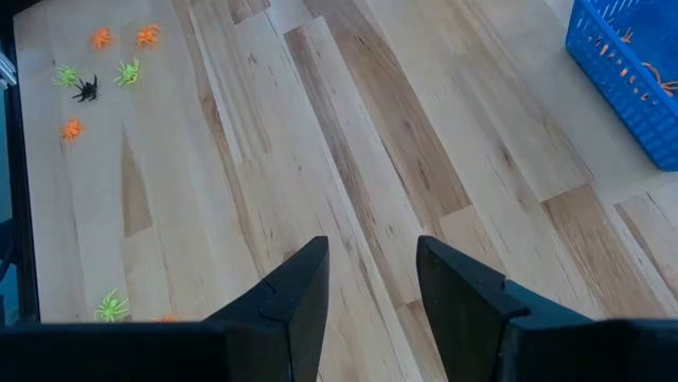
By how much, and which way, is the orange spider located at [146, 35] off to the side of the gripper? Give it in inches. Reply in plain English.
The lateral offset of the orange spider located at [146, 35] from the gripper fingertips is 9.2 inches left.

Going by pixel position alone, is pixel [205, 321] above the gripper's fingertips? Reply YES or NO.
NO.

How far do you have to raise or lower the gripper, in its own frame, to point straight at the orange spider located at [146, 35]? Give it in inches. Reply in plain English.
In the tool frame, the vertical correction needed to align with the orange spider located at [146, 35] is 3.3 inches up.

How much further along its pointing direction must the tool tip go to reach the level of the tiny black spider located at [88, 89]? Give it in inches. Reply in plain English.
Along the tool axis, the tiny black spider located at [88, 89] sits beyond the tool tip by 11.9 inches.

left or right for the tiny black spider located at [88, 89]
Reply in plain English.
For alignment with the tiny black spider located at [88, 89], the direction of travel is left.

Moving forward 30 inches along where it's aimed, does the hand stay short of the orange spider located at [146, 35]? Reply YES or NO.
NO

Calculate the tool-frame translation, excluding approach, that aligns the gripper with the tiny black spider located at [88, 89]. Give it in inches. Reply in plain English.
To center the tiny black spider located at [88, 89] on the tool axis, the gripper moves 11.8 inches left and 1.1 inches up.

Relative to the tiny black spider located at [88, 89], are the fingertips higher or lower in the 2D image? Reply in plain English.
In the 2D image, the fingertips appear lower than the tiny black spider located at [88, 89].

